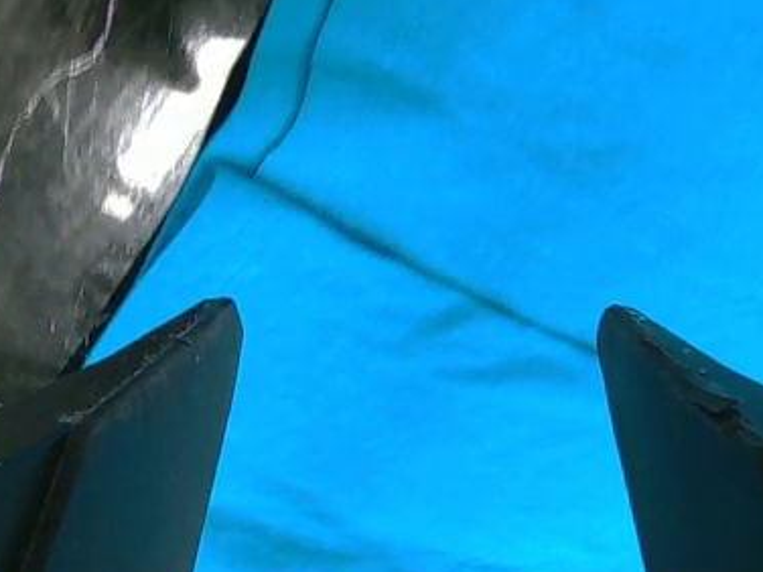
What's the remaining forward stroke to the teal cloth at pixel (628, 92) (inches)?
About 3.4 in
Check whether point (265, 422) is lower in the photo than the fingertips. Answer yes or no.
Yes
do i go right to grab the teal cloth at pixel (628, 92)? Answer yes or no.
Yes
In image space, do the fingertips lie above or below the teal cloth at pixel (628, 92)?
Below
